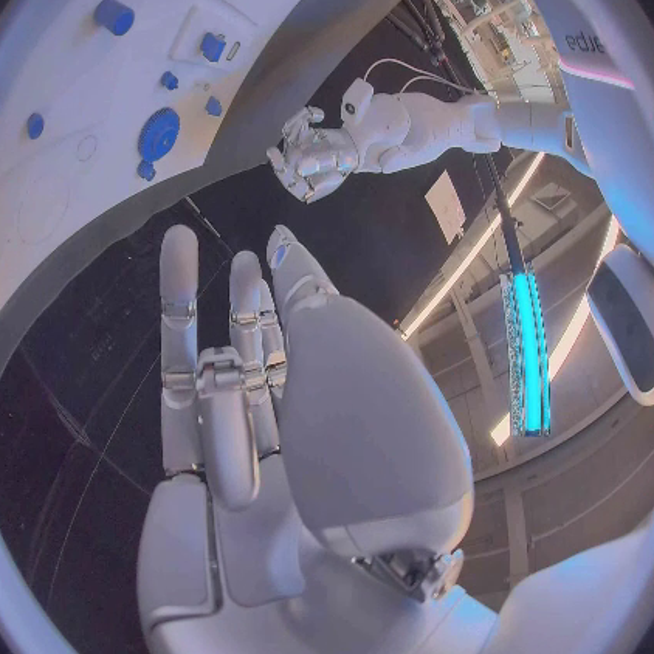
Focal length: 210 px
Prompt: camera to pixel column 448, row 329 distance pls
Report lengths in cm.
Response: 283.4 cm.

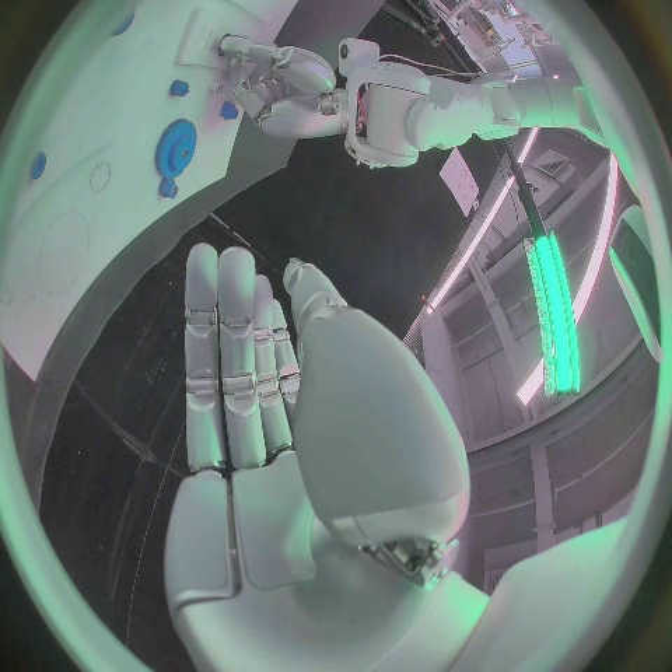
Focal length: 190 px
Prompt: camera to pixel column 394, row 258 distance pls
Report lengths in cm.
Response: 103.7 cm.

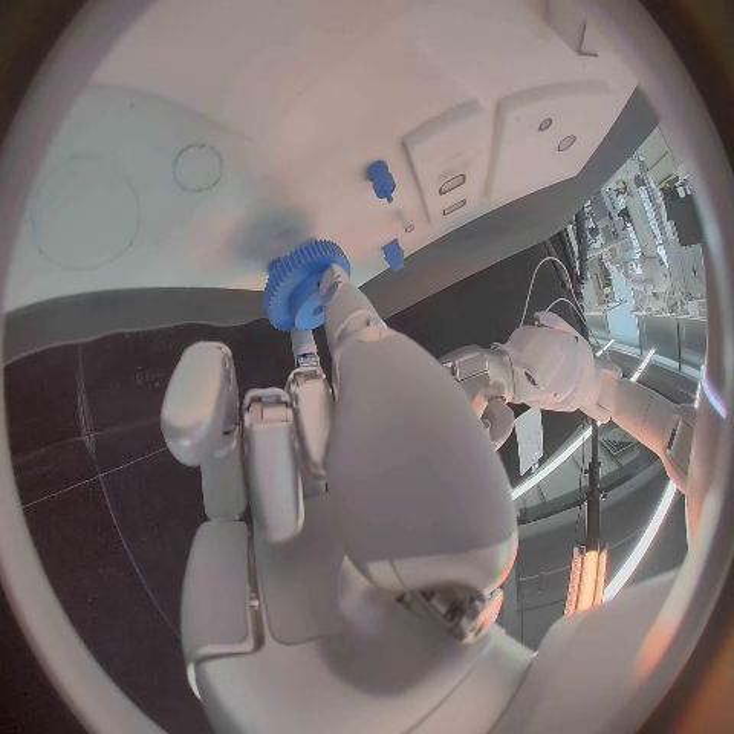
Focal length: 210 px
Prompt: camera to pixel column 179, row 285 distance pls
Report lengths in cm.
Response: 11.8 cm.

